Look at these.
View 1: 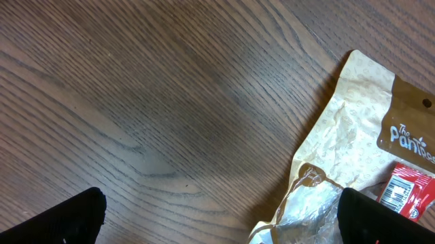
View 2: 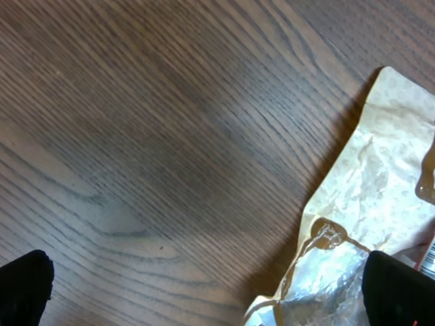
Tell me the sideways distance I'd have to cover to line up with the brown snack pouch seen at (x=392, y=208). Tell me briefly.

0.129 meters to the right, more or less.

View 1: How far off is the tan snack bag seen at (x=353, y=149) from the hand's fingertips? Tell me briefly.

About 0.159 meters.

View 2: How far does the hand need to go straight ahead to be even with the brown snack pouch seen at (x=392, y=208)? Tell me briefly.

About 0.095 meters, forward only.

